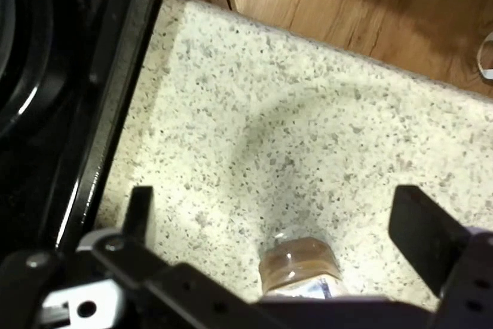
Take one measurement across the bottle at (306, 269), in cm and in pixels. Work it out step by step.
Physical size ≈ 5.5 cm
Opposite edges: (261, 279), (336, 263)
Size in the image = √((336 − 261)² + (279 − 263)²) = 77 px
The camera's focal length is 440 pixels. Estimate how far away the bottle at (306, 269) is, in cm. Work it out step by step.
Distance = focal length × physical size / size in the image = 440 × 5.5 / 77 = 31.4 cm
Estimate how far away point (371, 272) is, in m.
0.36
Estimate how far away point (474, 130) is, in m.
0.33
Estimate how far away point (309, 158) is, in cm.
35.4
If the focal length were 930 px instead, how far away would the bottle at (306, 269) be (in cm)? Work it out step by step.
Distance = focal length × physical size / size in the image = 930 × 5.5 / 77 = 66.4 cm
